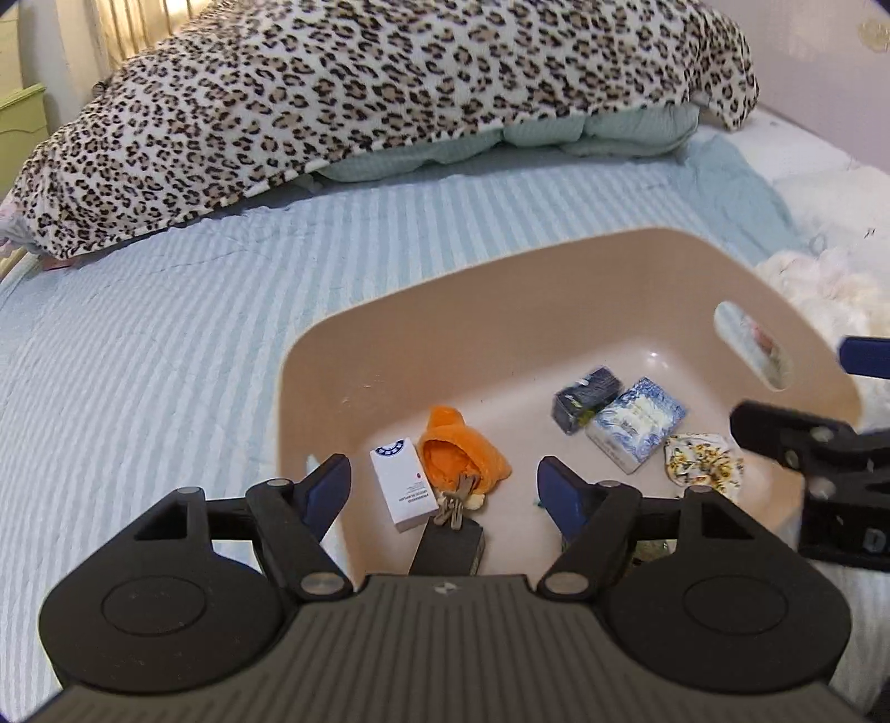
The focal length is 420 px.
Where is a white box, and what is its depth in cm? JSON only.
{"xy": [409, 495], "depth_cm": 25.4}
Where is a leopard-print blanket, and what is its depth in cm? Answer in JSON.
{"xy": [267, 91], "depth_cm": 43.9}
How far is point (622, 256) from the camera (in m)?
0.263
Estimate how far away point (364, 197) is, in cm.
54.5
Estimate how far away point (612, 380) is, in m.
0.282
